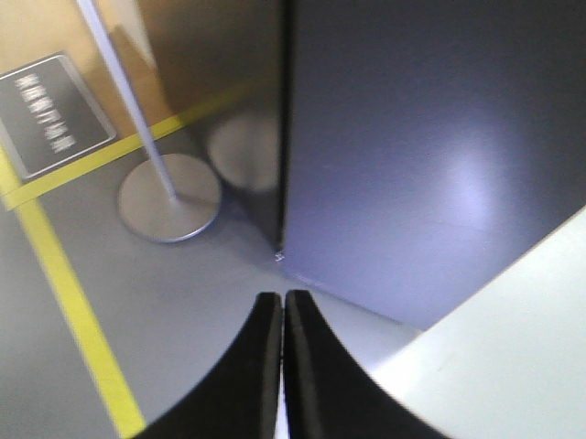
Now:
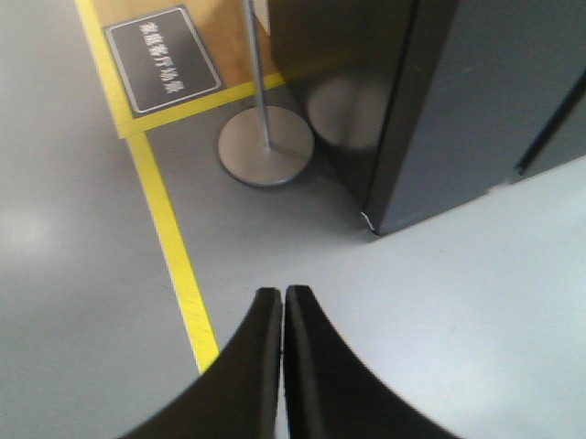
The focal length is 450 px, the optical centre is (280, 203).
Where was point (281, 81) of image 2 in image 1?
[178, 126]
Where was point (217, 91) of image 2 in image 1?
[112, 142]
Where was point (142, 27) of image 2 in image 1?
[17, 82]
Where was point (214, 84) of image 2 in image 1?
[107, 136]
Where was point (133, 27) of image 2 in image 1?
[7, 83]
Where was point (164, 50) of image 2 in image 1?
[46, 104]
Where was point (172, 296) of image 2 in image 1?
[89, 379]
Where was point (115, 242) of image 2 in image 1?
[18, 329]
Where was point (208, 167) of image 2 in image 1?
[112, 229]
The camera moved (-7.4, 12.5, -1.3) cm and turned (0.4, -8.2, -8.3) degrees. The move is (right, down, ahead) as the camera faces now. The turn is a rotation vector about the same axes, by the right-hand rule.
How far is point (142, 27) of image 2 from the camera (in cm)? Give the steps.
In image 1: (17, 82)
Lens distortion: small
Without the rotation = (17, 82) rotated by (-0.4, 8.2, 8.3) degrees = (116, 63)
Disparity in y = 63 - 27 = 36 px
Pixels from centre = 63 - 203 = -140 px
Depth = (focal length * move down - pixels from centre * move ahead) / disparity = (450 * 12.5 - (-140) * (-1.3)) / 36 = (5625 - 182) / 36 = 5443 / 36 = 151.2 cm
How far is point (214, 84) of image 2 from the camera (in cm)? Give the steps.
In image 1: (107, 136)
Lens distortion: small
Without the rotation = (107, 136) rotated by (-0.4, 8.2, 8.3) degrees = (188, 123)
Disparity in y = 123 - 84 = 39 px
Pixels from centre = 123 - 203 = -80 px
Depth = (focal length * move down - pixels from centre * move ahead) / disparity = (450 * 12.5 - (-80) * (-1.3)) / 39 = (5625 - 104) / 39 = 5521 / 39 = 141.6 cm
